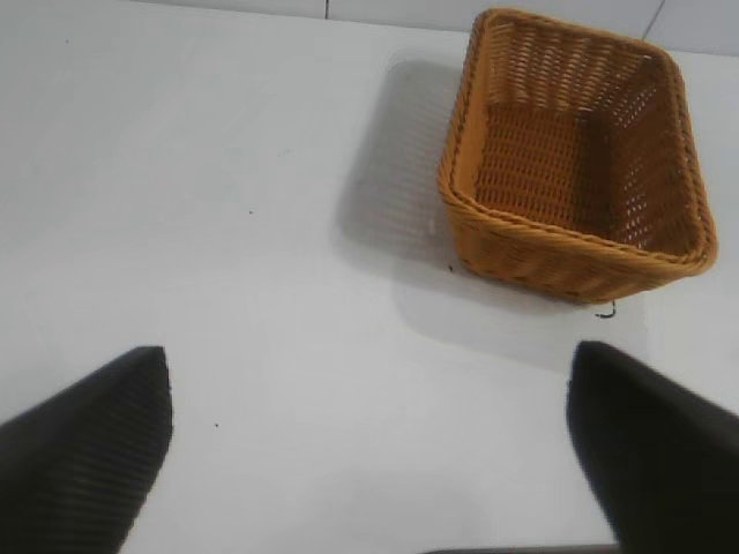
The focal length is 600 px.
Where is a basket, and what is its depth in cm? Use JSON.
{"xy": [570, 185], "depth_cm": 53.9}
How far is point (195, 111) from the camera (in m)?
0.56
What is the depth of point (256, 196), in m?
0.50
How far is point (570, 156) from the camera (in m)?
0.56
